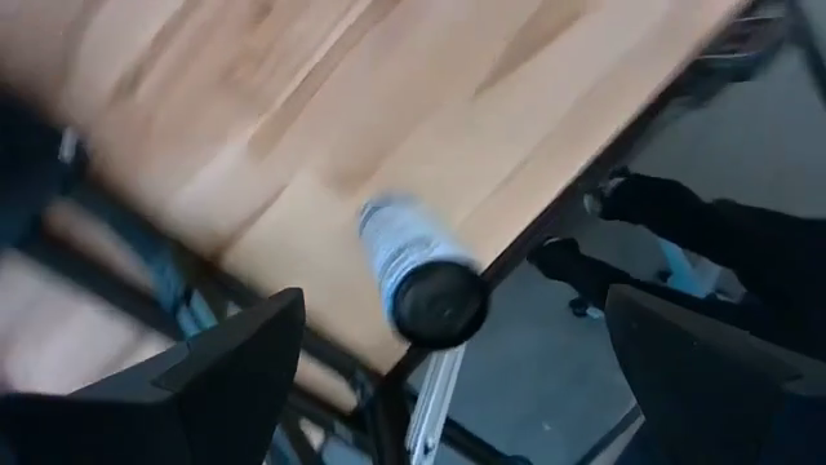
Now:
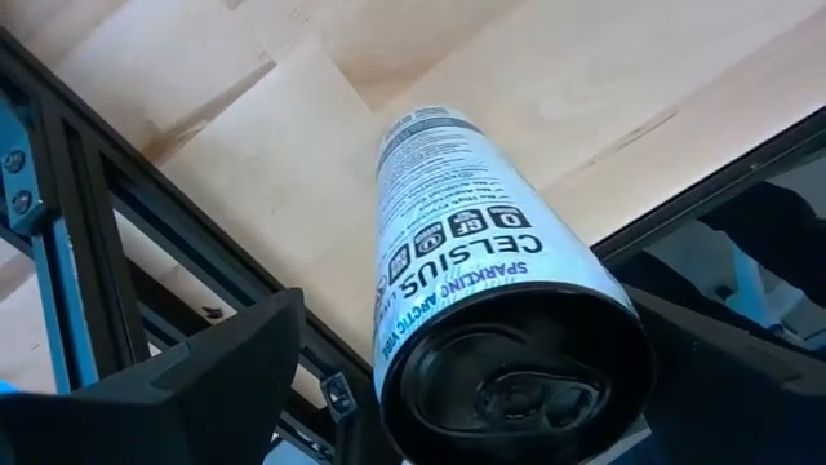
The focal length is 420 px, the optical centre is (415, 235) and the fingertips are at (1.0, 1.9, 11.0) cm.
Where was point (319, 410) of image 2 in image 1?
[351, 412]
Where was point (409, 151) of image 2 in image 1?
[376, 222]
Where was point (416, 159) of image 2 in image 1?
[380, 225]
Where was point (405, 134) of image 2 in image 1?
[370, 214]
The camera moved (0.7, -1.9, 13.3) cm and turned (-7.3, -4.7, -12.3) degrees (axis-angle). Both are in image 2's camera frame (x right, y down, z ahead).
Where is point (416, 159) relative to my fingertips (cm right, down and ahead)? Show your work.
Match in image 1: (380, 225)
Lens distortion: small, but the parallax is too slight for a reliable depth
Depth ≈ 13.7 cm
Right of the camera = (x - centre x) * depth / focal length = (416 - 415) * 13.7 / 420 = 0.0 cm
Down from the camera = (y - centre y) * depth / focal length = (159 - 235) * 13.7 / 420 = -2.5 cm
Offset = (right, down, depth) - fingertips = (0.0, -2.5, 13.7) - (1.0, 1.9, 11.0) = (-1.0, -4.4, 2.7) cm
Between the fingers? no
